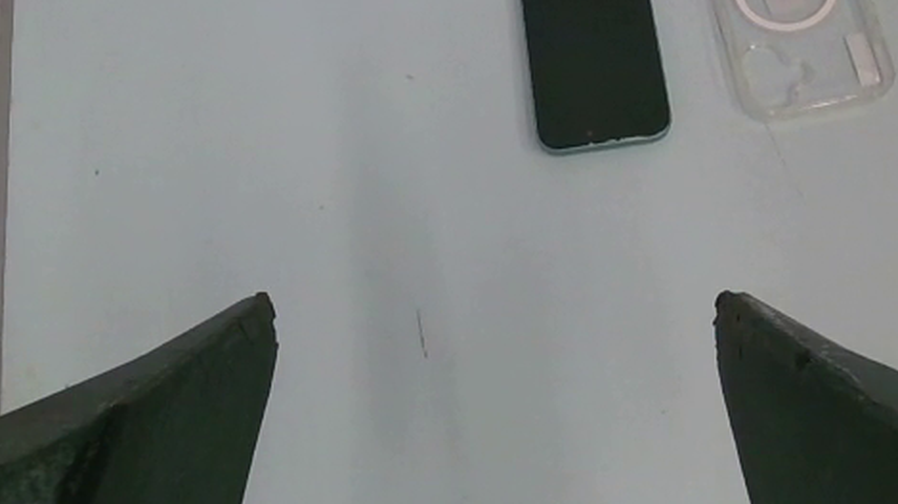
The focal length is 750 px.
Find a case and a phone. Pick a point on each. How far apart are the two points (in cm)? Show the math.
Case: at (803, 44), depth: about 39.3 cm
Phone: at (587, 10), depth: about 41.0 cm
Gap across the image: about 11.5 cm
Depth gap = 41.0 - 39.3 = 1.7 cm
Total distance = sqrt(gap across the image^2 + depth gap^2) = sqrt(11.5^2 + 1.7^2) = 11.6 cm
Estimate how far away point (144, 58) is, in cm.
45.5
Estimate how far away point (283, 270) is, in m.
0.41
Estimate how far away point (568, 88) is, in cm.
39.8
